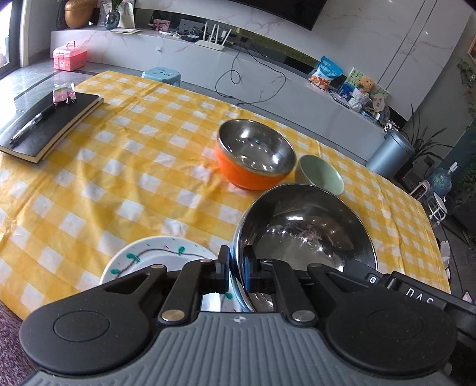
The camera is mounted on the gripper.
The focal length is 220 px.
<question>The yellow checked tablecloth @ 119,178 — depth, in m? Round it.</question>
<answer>0.27 meters</answer>
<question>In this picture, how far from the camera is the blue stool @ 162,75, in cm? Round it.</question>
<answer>103 centimeters</answer>
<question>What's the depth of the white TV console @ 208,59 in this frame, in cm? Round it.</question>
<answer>122 centimeters</answer>
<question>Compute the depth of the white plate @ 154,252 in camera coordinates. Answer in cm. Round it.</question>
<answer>21 centimeters</answer>
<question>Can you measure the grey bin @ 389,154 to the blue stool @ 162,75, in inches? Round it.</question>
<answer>61 inches</answer>
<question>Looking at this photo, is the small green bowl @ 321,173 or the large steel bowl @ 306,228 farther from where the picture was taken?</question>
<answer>the small green bowl</answer>
